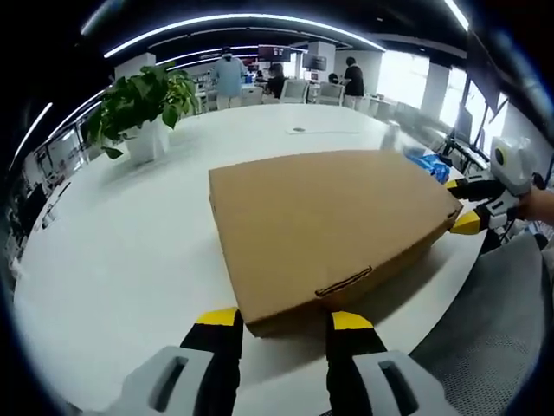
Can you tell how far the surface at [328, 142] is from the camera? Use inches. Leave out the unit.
19.0
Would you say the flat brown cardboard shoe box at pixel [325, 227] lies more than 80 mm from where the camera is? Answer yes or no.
Yes.
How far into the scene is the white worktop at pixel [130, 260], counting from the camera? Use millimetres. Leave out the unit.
192
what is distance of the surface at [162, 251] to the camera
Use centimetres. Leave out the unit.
20.8
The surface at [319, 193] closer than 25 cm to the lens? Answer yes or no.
Yes.
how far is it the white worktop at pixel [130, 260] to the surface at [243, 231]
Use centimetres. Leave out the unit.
21.9
